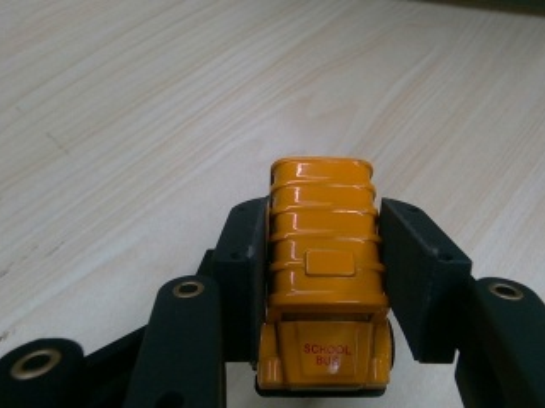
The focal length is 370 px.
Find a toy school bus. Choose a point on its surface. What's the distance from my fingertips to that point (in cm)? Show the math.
Where the fingertips would meet: at (322, 228), depth ≈ 11.4 cm
Toy school bus: at (324, 349), depth ≈ 7.8 cm
Ahead = object depth - fingertip depth = 7.8 - 11.4 = -3.6 cm
Right of the fingertips ≈ -0.3 cm
Down from the fingertips ≈ 2.3 cm
Total distance = sqrt(ahead^2 + right^2 + down^2) = sqrt((-3.6)^2 + (-0.3)^2 + 2.3^2) = 4.3 cm
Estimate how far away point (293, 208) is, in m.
0.088
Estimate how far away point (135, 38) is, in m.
0.214
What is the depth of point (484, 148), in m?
0.187
